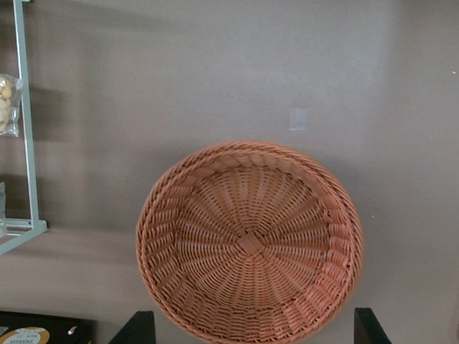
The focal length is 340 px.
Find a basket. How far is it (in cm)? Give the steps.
Pixel: (250, 233)
Endpoints: (137, 246), (362, 246)
Size in pixels = 362 - 137 = 225 px
True size ≈ 29.2 cm
Distance = focal length × true size / size in pixels = 340 × 29.2 / 225 = 44.1 cm
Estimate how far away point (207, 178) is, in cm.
45.9
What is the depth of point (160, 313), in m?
0.524
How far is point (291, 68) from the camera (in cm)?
44.7
